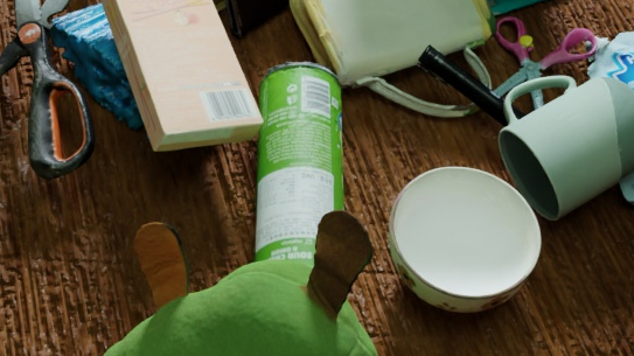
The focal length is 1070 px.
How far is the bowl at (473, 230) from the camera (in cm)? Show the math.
Edges: (387, 240), (541, 239)
Actual size across the view ≈ 11.6 cm
Size in the image = √((541 - 387)² + (240 - 239)²) = 154 px
Depth = focal length × actual size / size in the image = 1070 × 11.6 / 154 = 80.6 cm
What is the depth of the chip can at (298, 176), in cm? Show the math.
Edges: (302, 63), (298, 265)
Actual size across the view ≈ 15.2 cm
Size in the image = √((302 - 298)² + (265 - 63)²) = 202 px
Depth = focal length × actual size / size in the image = 1070 × 15.2 / 202 = 80.5 cm
